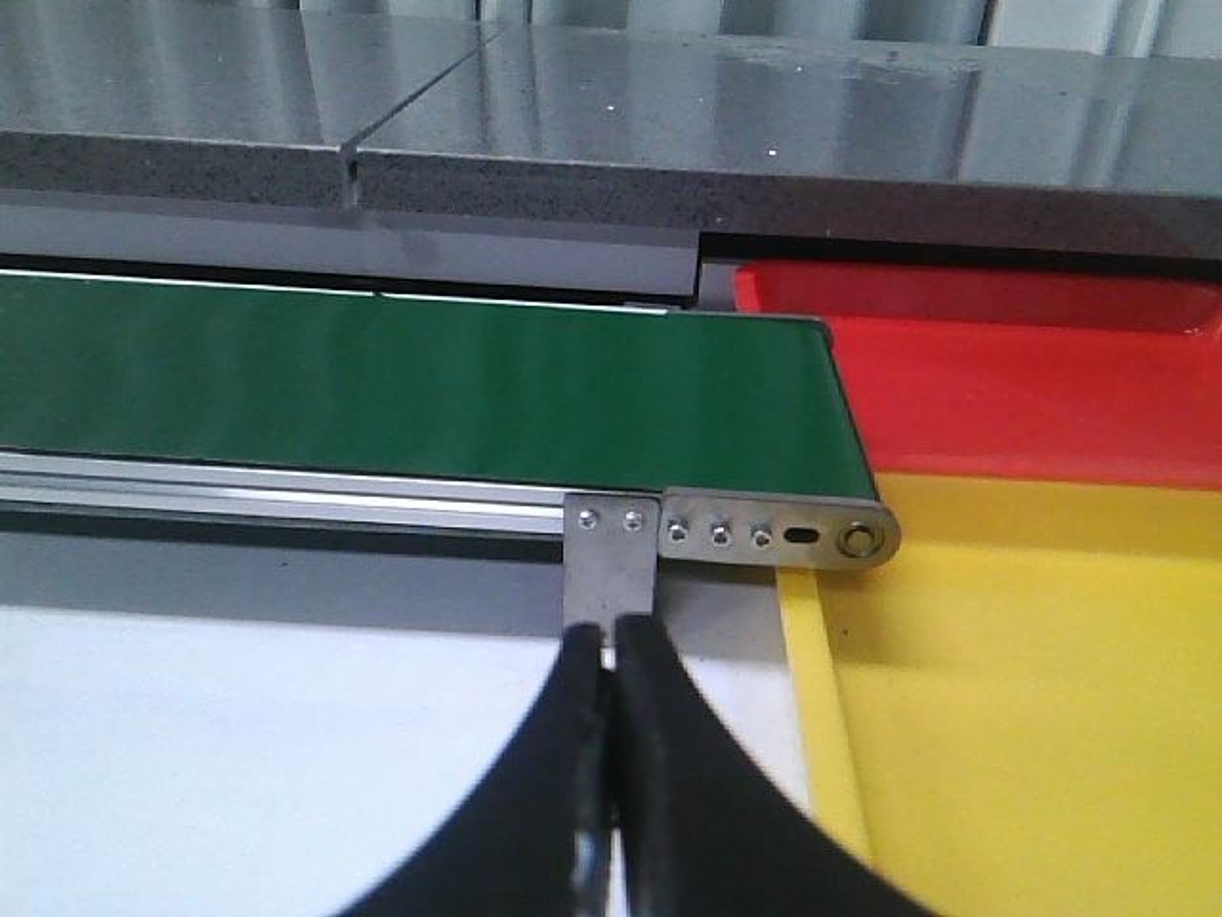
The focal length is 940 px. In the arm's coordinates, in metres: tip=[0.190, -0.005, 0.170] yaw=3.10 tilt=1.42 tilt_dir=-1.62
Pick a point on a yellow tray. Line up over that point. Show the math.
Yellow tray: at (1012, 686)
Where the gripper would land: below the image
Gap right in the image ≈ 0.143 m
Gap up in the image ≈ 0.167 m
Image right, in the arm's axes = (cos(yaw), sin(yaw)) = (cos(3.10), sin(3.10)) = (-0.999, 0.042)
Image up, in the arm's axes = (-sin(yaw), cos(yaw)) = (-0.042, -0.999)
Move = gap right × image right + gap up × image up = 0.143 × (-0.999, 0.042) + 0.167 × (-0.042, -0.999) = (-0.150, -0.161) m
New position = tip + move = (0.190, -0.005) + (-0.150, -0.161) = (0.040, -0.166) m
Length of the move = √((-0.150)² + (-0.161)²) = 0.220 m
Lined up already (within 0.02 m)? 0.220 ≥ 0.02, so no
